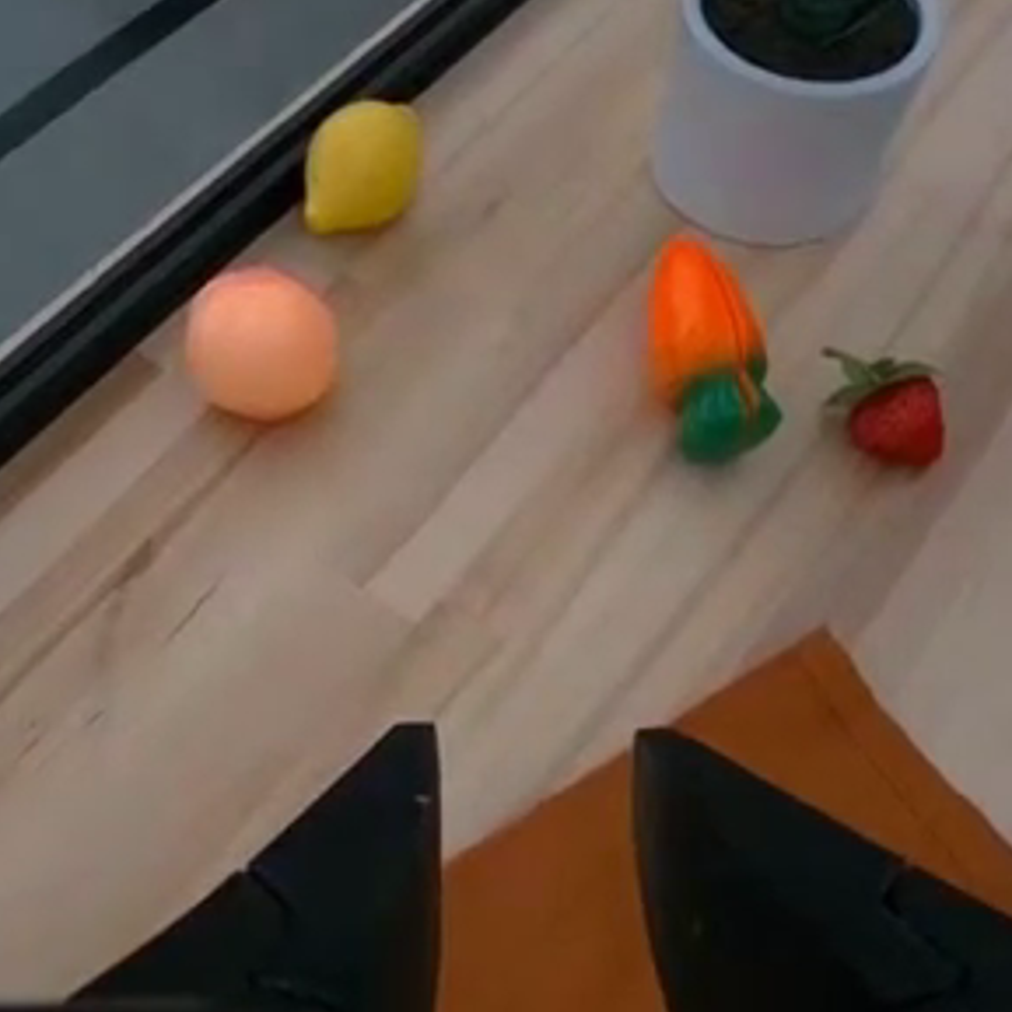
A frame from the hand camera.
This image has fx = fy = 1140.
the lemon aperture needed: 43 mm
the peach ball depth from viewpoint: 383 mm
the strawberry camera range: 393 mm
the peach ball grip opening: 51 mm
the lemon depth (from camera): 432 mm
